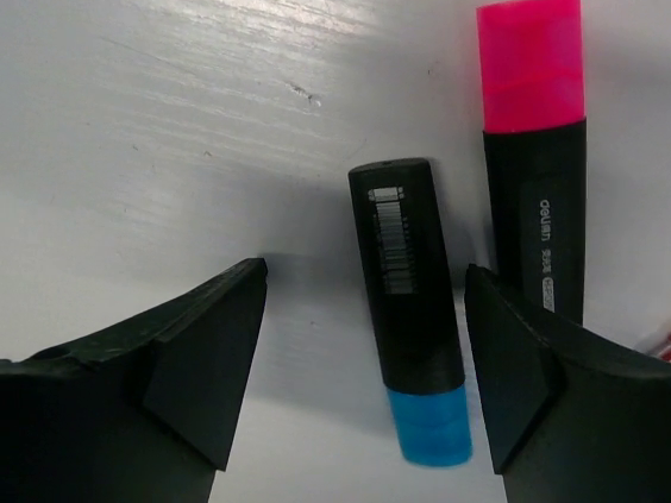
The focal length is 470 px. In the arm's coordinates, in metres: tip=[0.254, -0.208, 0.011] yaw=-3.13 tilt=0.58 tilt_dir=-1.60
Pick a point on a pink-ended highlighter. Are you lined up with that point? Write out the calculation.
Pink-ended highlighter: pixel (530, 38)
Going straight down, the gripper lands at: (361, 274)
Offset right in the image: about 0.043 m
Offset up in the image: about 0.070 m
Image right, in the arm's axes = (cos(yaw), sin(yaw)) = (cos(-3.13), sin(-3.13)) = (-1.000, -0.012)
Image up, in the arm's axes = (-sin(yaw), cos(yaw)) = (0.012, -1.000)
Move = offset right * image right + offset up * image up = 0.043 * (-1.000, -0.012) + 0.070 * (0.012, -1.000) = (-0.042, -0.071) m
Target = tip + move = (0.254, -0.208) + (-0.042, -0.071) = (0.212, -0.279) m
Distance to move = sqrt((-0.042)^2 + (-0.071)^2) = 0.082 m
Lined up (within 0.02 m)? 0.082 >= 0.02, so no
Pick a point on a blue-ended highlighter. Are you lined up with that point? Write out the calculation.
Blue-ended highlighter: pixel (402, 252)
Going straight down, the gripper lands at: (361, 274)
Offset right in the image: about 0.012 m
Offset up in the image: about 0.013 m
Image right, in the arm's axes = (cos(yaw), sin(yaw)) = (cos(-3.13), sin(-3.13)) = (-1.000, -0.012)
Image up, in the arm's axes = (-sin(yaw), cos(yaw)) = (0.012, -1.000)
Move = offset right * image right + offset up * image up = 0.012 * (-1.000, -0.012) + 0.013 * (0.012, -1.000) = (-0.012, -0.013) m
Target = tip + move = (0.254, -0.208) + (-0.012, -0.013) = (0.242, -0.221) m
Distance to move = sqrt((-0.012)^2 + (-0.013)^2) = 0.018 m
Lined up (within 0.02 m)? 0.018 < 0.02, so yes
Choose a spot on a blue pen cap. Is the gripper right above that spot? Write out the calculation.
Blue pen cap: pixel (432, 420)
Going straight down, the gripper lands at: (361, 274)
Offset right in the image: about 0.022 m
Offset up in the image: about -0.044 m
Image right, in the arm's axes = (cos(yaw), sin(yaw)) = (cos(-3.13), sin(-3.13)) = (-1.000, -0.012)
Image up, in the arm's axes = (-sin(yaw), cos(yaw)) = (0.012, -1.000)
Move = offset right * image right + offset up * image up = 0.022 * (-1.000, -0.012) + (-0.044) * (0.012, -1.000) = (-0.023, 0.044) m
Target = tip + move = (0.254, -0.208) + (-0.023, 0.044) = (0.231, -0.164) m
Distance to move = sqrt((-0.023)^2 + 0.044^2) = 0.050 m
Lined up (within 0.02 m)? 0.050 >= 0.02, so no
